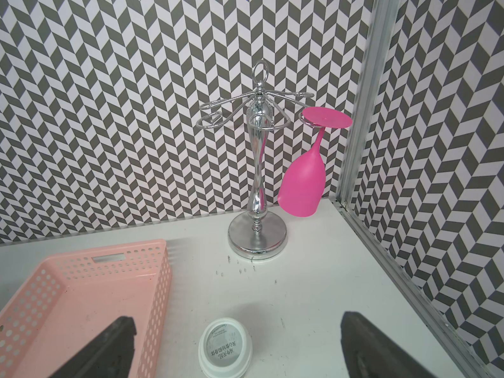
Q: Which side of the chrome stand at x=258, y=229 are the gripper jaws on in the image, right or left?
A: left
Q: Which way, up or down in the image, would the yogurt tub at x=224, y=345 have to slide to end up at the chrome stand at x=258, y=229?
A: up
Q: hey, quick one: if someone slid the chrome stand at x=258, y=229 over to the yogurt tub at x=224, y=345, would it be getting closer to the camera or farther from it?
A: closer
